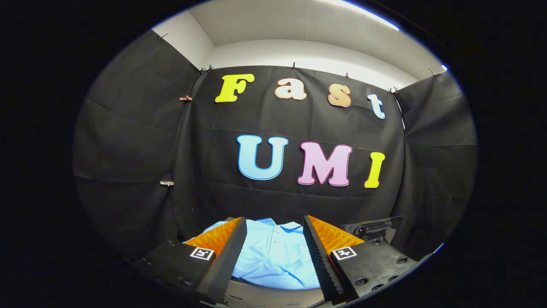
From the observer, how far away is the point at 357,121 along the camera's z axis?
0.866 metres

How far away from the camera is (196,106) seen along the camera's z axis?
889mm

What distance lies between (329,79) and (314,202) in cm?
107.8

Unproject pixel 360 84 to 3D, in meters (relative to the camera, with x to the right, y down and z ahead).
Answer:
(0.734, -0.763, 0.882)

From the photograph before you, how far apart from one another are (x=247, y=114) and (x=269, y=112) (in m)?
0.149

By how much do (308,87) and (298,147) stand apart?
1.794 feet

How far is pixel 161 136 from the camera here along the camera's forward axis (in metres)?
0.680

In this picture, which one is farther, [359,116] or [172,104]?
[359,116]

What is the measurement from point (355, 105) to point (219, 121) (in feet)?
3.347

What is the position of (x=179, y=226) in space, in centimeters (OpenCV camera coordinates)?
(-75.5, 59.4, 76.6)

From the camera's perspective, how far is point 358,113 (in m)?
0.869

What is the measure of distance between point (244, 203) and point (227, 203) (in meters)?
0.125

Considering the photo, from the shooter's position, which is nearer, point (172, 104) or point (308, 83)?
point (172, 104)

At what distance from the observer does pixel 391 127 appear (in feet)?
2.750

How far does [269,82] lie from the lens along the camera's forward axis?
2.978 ft

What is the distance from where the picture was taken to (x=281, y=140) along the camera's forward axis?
2.882ft

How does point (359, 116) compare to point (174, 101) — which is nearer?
point (174, 101)

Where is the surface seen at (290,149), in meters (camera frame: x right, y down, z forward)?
(0.087, -0.080, 0.877)

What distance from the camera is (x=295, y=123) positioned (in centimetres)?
88.7

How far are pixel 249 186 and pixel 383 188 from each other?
3.247 ft

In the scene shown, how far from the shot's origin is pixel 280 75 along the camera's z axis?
0.912 m
